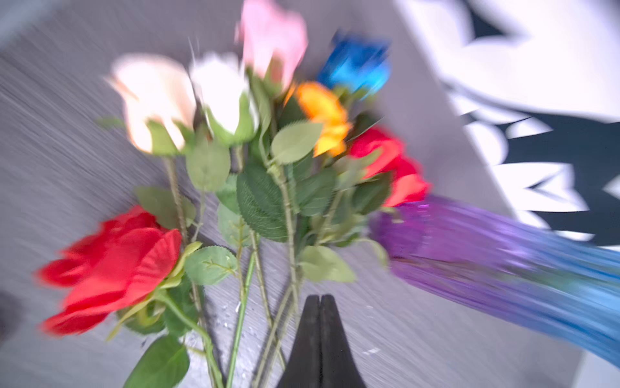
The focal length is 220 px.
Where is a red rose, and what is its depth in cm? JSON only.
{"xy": [115, 265], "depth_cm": 12.7}
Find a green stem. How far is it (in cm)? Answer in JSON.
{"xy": [162, 296], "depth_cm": 16.3}
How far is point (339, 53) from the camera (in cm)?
18.7
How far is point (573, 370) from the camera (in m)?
0.56
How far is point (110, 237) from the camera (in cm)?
13.2
